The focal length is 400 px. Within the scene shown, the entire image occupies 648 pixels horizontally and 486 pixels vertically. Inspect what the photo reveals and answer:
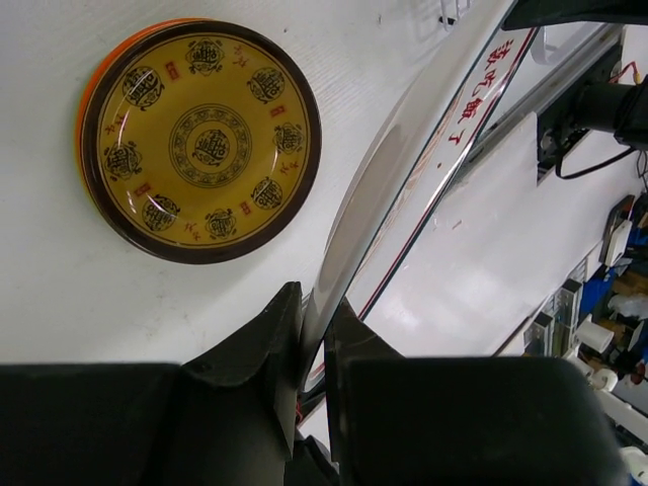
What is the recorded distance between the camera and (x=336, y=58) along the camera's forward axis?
0.31 meters

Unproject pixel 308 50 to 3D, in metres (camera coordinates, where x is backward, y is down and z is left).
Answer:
(-0.289, -0.146, 0.014)

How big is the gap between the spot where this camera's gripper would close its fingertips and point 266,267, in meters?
0.21

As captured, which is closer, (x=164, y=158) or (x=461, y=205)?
(x=164, y=158)

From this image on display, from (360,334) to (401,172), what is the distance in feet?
0.13

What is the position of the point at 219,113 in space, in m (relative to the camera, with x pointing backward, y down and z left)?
(-0.248, -0.085, 0.068)

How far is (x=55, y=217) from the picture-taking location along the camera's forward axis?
0.776ft

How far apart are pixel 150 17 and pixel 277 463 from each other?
245mm

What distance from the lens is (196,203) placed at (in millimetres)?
266

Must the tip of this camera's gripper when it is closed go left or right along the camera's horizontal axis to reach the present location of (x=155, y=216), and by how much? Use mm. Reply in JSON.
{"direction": "left", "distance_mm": 103}

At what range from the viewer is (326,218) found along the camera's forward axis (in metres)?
0.37

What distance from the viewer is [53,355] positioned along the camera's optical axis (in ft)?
0.89

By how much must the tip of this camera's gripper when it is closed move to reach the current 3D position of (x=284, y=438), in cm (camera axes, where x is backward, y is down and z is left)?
(7.1, 2.2, 0.3)

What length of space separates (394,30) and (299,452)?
0.37 metres

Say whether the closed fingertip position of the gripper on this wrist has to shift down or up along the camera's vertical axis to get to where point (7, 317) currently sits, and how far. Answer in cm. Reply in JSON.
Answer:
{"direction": "down", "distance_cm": 2.7}

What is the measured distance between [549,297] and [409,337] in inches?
19.23

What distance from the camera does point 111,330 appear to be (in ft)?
0.95

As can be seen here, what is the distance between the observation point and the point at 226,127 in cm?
25.4

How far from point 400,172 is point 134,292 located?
0.833ft

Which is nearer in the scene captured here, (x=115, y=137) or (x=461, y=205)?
(x=115, y=137)

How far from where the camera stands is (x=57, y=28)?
20.1 centimetres

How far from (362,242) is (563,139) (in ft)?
2.00

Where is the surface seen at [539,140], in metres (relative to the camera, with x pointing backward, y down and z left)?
(-0.541, -0.149, -0.292)

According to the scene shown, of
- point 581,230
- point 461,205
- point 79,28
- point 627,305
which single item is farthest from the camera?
point 627,305

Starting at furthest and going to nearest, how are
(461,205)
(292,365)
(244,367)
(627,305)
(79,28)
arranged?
(627,305) > (461,205) > (79,28) > (292,365) > (244,367)

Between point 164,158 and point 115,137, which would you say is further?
point 164,158

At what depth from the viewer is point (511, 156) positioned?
1.699 feet
